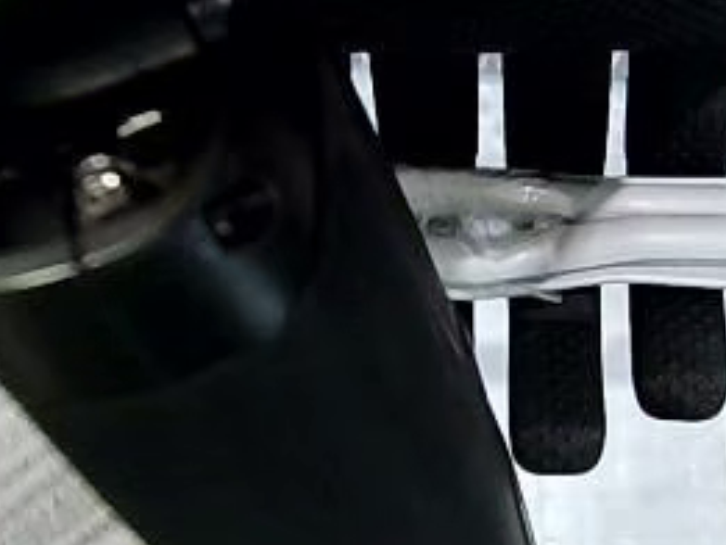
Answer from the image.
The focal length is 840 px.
Give me the depth of the spot at pixel (329, 101).
61 millimetres.
distance the spot at pixel (329, 101) and the spot at pixel (404, 285)
14 millimetres.
What's the distance from my viewpoint to the spot at pixel (549, 404)?
134 millimetres.
Need to know the nearer one: the spot at pixel (31, 540) or the spot at pixel (404, 285).
The spot at pixel (404, 285).
Between the spot at pixel (31, 540) and the spot at pixel (435, 510), how far is it?
649 millimetres.
Report the depth value at the spot at pixel (382, 179).
65 millimetres.
